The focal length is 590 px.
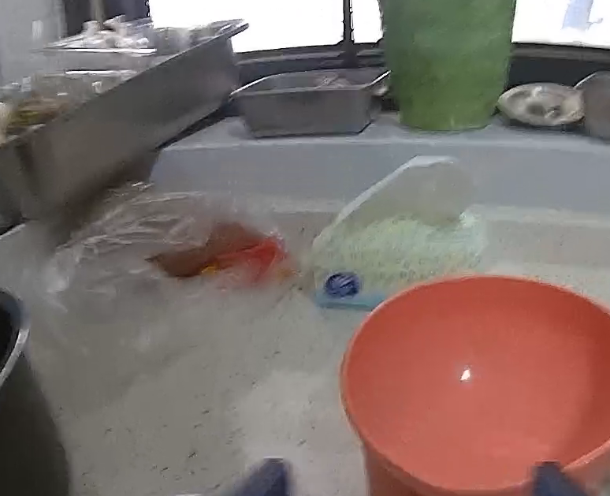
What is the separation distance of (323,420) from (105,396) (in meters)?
0.161

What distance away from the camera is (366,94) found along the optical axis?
0.487 meters

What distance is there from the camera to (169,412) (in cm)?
36.1

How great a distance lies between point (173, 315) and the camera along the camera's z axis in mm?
443

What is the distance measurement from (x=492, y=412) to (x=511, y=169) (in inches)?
9.87

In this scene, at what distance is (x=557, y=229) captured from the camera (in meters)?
0.448

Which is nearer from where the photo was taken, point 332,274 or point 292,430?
point 292,430

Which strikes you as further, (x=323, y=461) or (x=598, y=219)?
(x=598, y=219)

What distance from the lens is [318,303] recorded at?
451 mm

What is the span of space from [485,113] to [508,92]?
5.4cm

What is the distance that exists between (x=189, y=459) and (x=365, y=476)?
105mm

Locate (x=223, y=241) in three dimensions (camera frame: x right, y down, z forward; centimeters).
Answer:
(-7.1, -0.6, 50.7)

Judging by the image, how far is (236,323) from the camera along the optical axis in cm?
44.4

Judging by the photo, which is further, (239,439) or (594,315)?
(239,439)

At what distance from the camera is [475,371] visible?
28.5 centimetres

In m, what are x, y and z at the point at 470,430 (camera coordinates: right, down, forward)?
(0.079, 0.087, 0.264)

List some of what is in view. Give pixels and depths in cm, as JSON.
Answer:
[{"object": "tissue box", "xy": [398, 244], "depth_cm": 41.5}, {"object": "orange footed bowl", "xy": [490, 391], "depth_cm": 27.7}, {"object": "plastic bag", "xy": [176, 251], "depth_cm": 48.9}, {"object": "speckled counter", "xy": [206, 406], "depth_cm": 36.1}, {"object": "green vase", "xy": [446, 36], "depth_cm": 43.8}]

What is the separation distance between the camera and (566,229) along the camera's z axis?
1.461 feet
